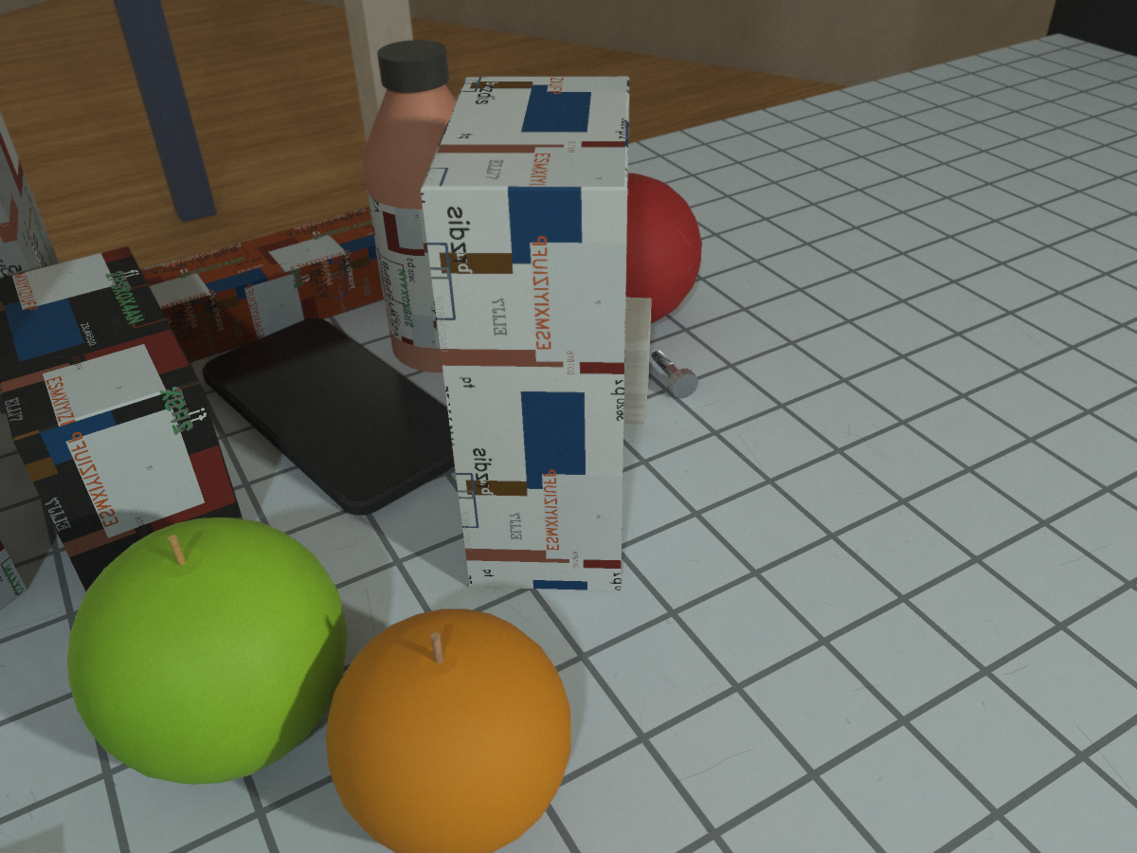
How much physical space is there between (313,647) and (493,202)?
14.3 centimetres

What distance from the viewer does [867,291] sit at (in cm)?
55.1

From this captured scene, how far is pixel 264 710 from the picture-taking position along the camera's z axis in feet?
0.929

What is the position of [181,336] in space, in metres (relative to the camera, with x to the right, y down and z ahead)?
(-0.197, -0.046, 0.499)

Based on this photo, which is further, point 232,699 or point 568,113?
point 568,113

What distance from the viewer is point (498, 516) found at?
0.357m

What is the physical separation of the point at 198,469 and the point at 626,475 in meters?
0.177

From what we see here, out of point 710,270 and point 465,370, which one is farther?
point 710,270

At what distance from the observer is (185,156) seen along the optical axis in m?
2.261

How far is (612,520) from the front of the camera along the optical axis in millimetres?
355

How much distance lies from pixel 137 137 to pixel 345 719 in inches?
114.07

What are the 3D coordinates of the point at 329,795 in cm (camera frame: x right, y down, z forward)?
(-7.7, 11.8, 31.4)

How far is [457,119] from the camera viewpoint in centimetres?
31.8

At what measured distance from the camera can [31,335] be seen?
0.383 meters

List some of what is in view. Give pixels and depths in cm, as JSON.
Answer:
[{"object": "phone", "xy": [336, 413], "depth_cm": 45.9}, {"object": "box", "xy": [268, 283], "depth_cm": 51.0}]

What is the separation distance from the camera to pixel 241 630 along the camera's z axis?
28.0 centimetres

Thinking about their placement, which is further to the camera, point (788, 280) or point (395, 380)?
point (788, 280)

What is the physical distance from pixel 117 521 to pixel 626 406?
0.220m
